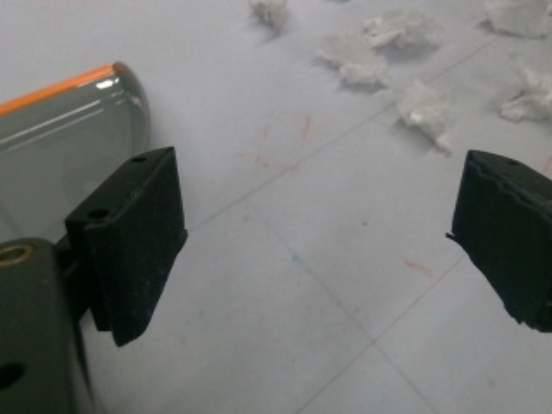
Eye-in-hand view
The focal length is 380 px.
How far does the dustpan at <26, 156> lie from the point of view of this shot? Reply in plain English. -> I'd estimate 212 mm.
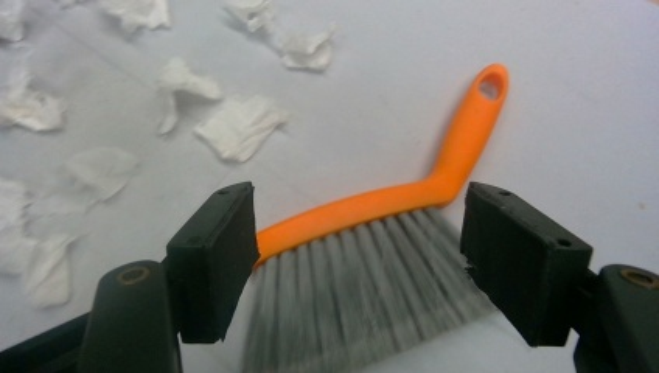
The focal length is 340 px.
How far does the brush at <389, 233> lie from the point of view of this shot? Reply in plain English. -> I'd estimate 174 mm.
